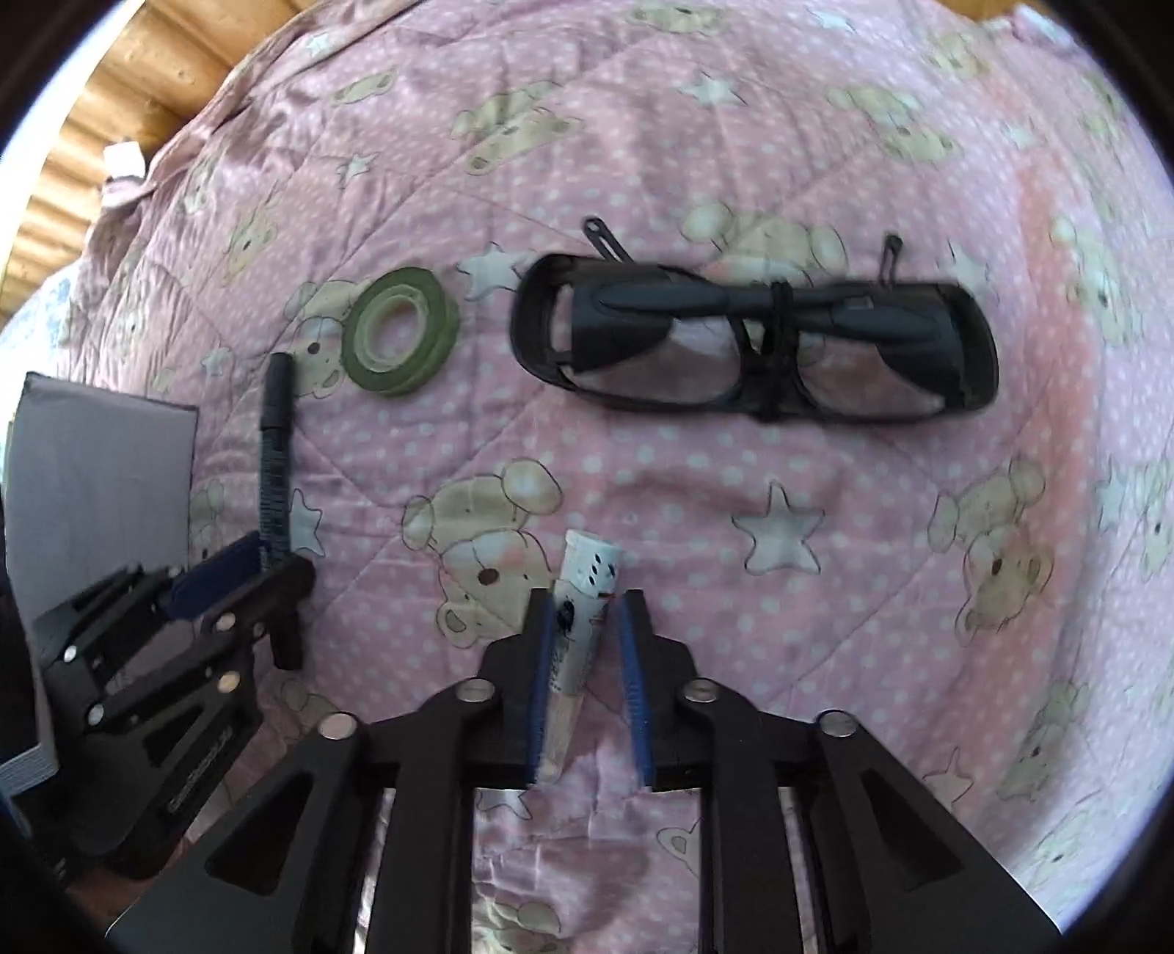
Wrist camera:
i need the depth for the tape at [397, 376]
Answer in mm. 147 millimeters.
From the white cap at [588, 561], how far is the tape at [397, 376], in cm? 9.3 centimeters.
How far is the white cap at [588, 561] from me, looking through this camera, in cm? 12.4 centimeters.
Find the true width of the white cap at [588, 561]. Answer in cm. 1.6 centimeters.
